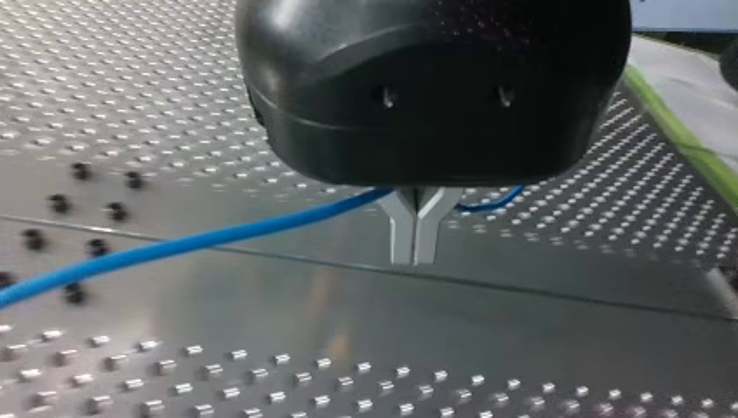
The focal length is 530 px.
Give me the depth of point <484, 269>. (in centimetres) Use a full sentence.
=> Seen from the camera, point <484, 269> lies at a depth of 33.9 cm.
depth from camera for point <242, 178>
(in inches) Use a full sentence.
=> Relative to the camera, point <242, 178> sits at a depth of 13.8 in.
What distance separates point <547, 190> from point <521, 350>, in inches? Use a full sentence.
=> The distance from point <547, 190> to point <521, 350> is 7.2 in.
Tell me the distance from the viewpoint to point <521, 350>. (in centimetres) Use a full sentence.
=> Point <521, 350> is at a depth of 29.2 cm.
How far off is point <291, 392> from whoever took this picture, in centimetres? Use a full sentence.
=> Measured from the camera, point <291, 392> is 23.8 cm away.
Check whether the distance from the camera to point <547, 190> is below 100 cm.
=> yes
